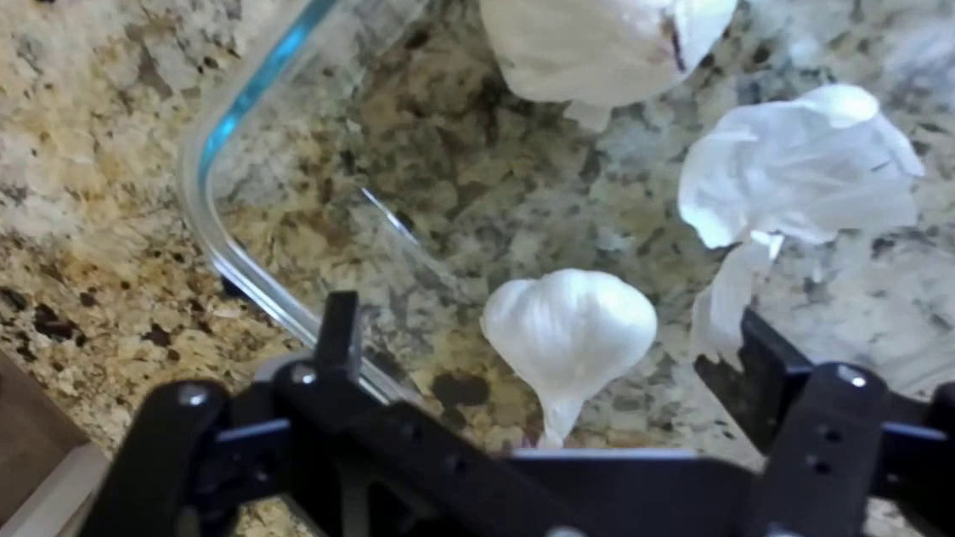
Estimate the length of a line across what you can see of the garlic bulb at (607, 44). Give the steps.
Actual size ≈ 5.3 cm
Opposite edges: (491, 44), (713, 44)
Size in pixels = 713 − 491 = 222 px
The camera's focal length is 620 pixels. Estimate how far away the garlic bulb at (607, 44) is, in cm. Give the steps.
Distance = focal length × actual size ÷ size in pixels = 620 × 5.3 ÷ 222 = 14.8 cm
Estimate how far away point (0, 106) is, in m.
0.227
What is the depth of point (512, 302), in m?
0.197
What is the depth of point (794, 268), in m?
0.203
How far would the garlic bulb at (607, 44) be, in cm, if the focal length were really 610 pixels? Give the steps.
Distance = focal length × actual size ÷ size in pixels = 610 × 5.3 ÷ 222 = 14.6 cm
